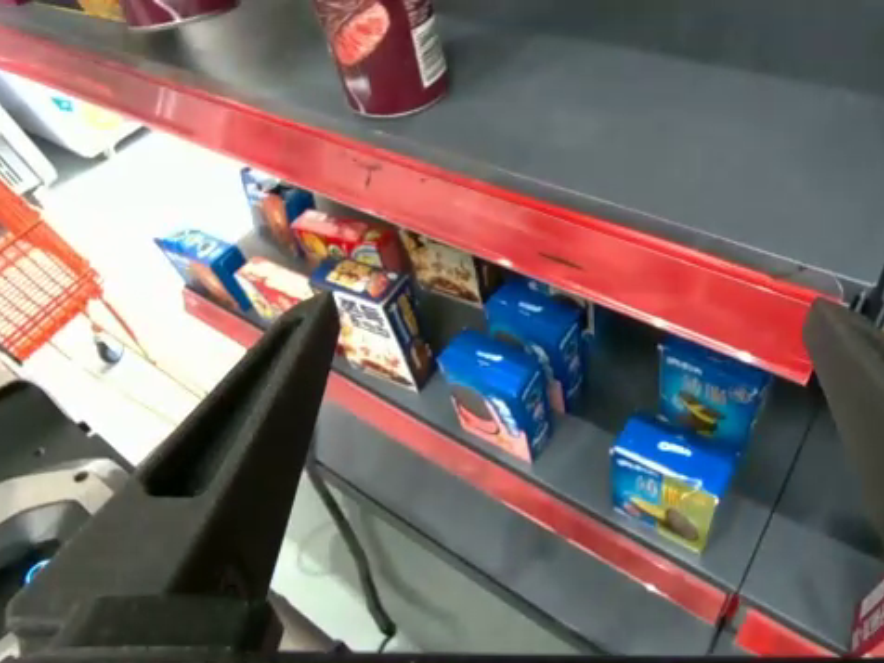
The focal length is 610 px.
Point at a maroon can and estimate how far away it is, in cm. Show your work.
Position in the image: (379, 30)
Edges: (336, 63), (437, 39)
Span in the image = sqrt((437 - 336)**2 + (63 - 39)**2) = 104 px
Real span ~ 6.0 cm
Depth = focal length * real span / span in the image = 610 * 6.0 / 104 = 35.2 cm
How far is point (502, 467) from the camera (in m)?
0.665
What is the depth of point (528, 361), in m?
0.594
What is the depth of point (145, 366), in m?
1.667
